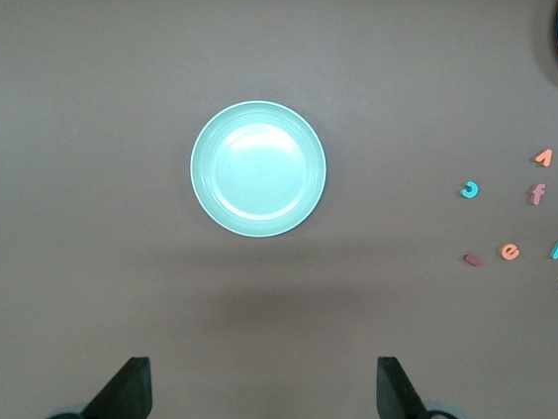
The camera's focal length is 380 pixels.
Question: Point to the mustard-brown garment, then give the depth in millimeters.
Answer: No mustard-brown garment in view, so I can't say.

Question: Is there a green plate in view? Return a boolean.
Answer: True

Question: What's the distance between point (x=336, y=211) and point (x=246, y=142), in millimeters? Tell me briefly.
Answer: distance from point (x=336, y=211) to point (x=246, y=142) is roughly 173 millimetres

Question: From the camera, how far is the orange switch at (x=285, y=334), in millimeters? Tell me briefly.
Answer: I don't see any orange switch in this image.

